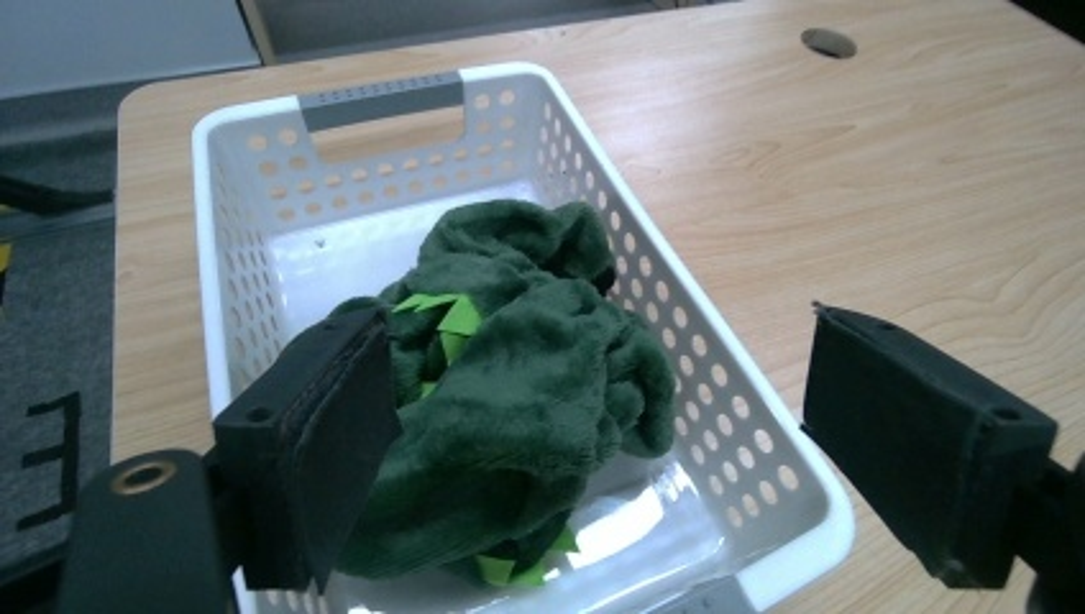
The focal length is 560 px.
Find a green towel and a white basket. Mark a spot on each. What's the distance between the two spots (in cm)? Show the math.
Green towel: at (548, 395), depth ≈ 16.5 cm
White basket: at (712, 525), depth ≈ 23.2 cm
Gap across the image ≈ 9.5 cm
Depth gap = 23.2 − 16.5 = 6.7 cm
Total distance = √(gap across the image² + depth gap²) = √(9.5² + 6.7²) = 11.6 cm
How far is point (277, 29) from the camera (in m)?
1.446
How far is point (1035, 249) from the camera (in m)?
0.352
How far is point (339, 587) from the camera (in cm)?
21.0
